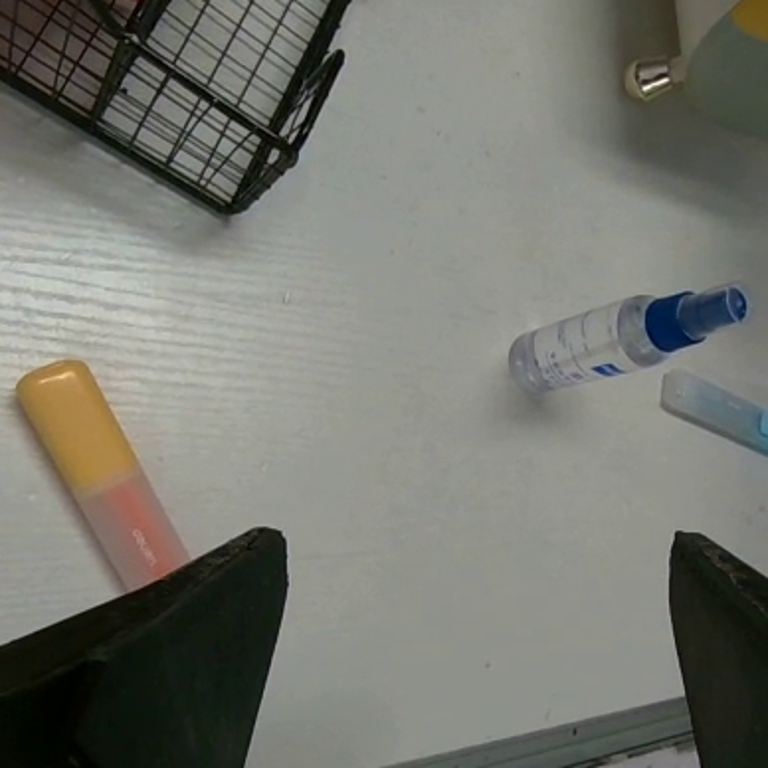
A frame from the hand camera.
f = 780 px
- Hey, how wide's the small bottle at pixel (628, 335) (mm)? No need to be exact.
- 29 mm
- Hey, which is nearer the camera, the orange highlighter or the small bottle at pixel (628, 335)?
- The orange highlighter
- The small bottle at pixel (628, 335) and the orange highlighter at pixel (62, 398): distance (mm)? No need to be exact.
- 215 mm
